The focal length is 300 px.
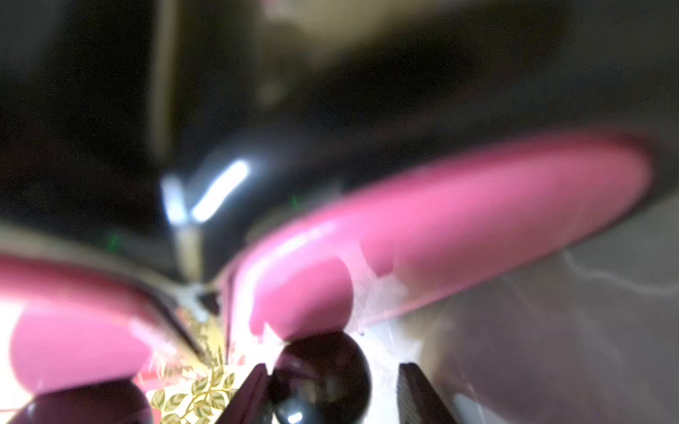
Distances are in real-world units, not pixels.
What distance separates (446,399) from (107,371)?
3.51 inches

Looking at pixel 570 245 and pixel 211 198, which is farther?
pixel 570 245

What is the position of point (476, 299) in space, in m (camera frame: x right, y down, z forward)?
(0.035, 0.021, 0.077)

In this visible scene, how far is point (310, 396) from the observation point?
8.0 centimetres

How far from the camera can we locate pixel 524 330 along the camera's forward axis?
66 millimetres

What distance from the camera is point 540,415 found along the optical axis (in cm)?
6.3

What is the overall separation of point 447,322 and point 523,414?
0.083 ft

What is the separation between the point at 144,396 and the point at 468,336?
3.43 inches

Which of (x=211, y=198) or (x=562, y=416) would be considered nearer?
(x=211, y=198)

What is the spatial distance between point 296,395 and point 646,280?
0.08m

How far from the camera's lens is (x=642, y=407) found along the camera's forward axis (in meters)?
0.05

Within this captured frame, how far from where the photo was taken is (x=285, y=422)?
0.08 m

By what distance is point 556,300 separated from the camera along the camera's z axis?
0.06 meters

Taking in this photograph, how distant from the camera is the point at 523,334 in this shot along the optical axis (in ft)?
0.22

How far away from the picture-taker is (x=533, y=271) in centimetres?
6.4

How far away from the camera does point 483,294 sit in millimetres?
76

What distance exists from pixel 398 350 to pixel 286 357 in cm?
4.7

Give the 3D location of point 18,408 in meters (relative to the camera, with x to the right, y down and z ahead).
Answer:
(-0.079, 0.045, 0.071)

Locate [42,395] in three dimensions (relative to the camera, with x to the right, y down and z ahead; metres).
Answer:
(-0.068, 0.039, 0.066)
